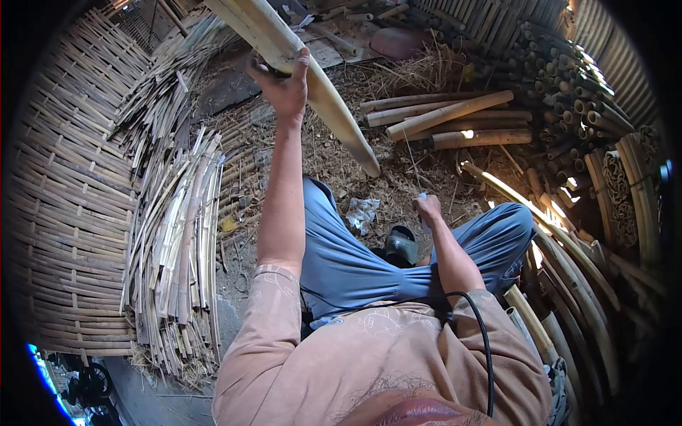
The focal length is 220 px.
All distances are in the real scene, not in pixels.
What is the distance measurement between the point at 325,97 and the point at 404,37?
1444mm

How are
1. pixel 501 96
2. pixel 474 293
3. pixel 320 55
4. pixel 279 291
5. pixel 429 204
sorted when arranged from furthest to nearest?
pixel 320 55 > pixel 501 96 > pixel 429 204 > pixel 474 293 > pixel 279 291

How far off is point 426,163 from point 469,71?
0.847m

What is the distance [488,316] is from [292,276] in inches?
13.37

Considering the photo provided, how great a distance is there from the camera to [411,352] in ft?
0.849

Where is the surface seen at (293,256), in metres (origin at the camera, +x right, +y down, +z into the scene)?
(-0.087, 0.070, 0.378)

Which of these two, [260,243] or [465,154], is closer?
[260,243]

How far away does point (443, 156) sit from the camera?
93.8 centimetres

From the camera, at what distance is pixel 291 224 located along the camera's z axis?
1.237ft

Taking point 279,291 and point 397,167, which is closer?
point 279,291

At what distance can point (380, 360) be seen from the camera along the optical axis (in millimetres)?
250

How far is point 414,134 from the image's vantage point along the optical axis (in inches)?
34.85

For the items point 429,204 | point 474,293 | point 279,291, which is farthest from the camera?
point 429,204

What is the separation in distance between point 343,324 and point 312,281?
0.627ft

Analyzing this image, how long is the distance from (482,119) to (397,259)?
2.886 ft

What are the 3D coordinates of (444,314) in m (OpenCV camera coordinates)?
(0.231, 0.220, 0.422)

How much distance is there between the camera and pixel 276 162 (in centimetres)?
35.7

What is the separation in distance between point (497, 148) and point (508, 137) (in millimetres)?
91

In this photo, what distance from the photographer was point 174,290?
2.486ft

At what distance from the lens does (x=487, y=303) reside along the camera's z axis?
30.8cm

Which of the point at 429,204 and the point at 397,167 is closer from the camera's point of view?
the point at 429,204

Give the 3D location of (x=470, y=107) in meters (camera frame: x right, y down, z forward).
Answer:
(0.663, -0.568, 0.887)

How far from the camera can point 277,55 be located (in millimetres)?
273
